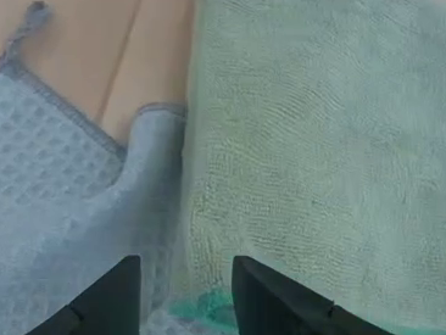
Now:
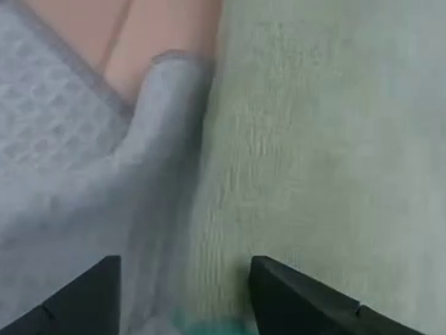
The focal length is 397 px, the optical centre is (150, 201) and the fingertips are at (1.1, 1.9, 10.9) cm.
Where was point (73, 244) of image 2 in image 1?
[88, 256]
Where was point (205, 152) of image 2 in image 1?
[185, 175]
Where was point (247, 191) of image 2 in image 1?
[222, 200]
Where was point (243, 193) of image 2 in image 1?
[218, 200]
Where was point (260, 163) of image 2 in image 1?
[230, 178]
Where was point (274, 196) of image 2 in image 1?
[243, 203]
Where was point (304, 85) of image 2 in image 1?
[258, 118]
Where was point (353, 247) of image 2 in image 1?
[307, 242]
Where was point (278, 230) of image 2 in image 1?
[247, 227]
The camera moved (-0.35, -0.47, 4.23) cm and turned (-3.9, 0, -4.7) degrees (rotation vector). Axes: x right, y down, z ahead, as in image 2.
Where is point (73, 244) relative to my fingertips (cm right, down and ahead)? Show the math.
Same point in image 1: (88, 256)
Lens distortion: small
Without the rotation = (88, 256) rotated by (3.9, 0, 4.7) degrees = (85, 223)
Parallax in y = 223 - 244 = -21 px
Pixels from centre = 223 - 201 = 22 px
Depth = (focal length · move down - pixels from centre · move ahead) / parallax = (397 · (-0.47) - 22 · 4.23) / (-21) = (-186.59 - 93.06) / (-21) = -279.65 / (-21) = 13.3 cm
Right of the camera = (x - centre x) · depth / focal length = (73 - 150) · 13.3 / 397 = -2.6 cm
Down from the camera = (y - centre y) · depth / focal length = (244 - 201) · 13.3 / 397 = 1.4 cm
From the fingertips = (right, down, depth) - fingertips = (-2.6, 1.4, 13.3) - (1.1, 1.9, 10.9) = (-3.7, -0.5, 2.4) cm
Between the fingers? no
